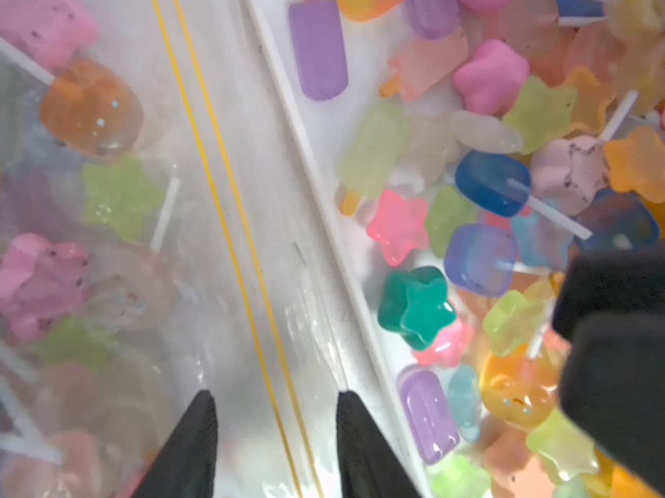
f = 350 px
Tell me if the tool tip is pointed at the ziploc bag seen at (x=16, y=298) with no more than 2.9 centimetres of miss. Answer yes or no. no
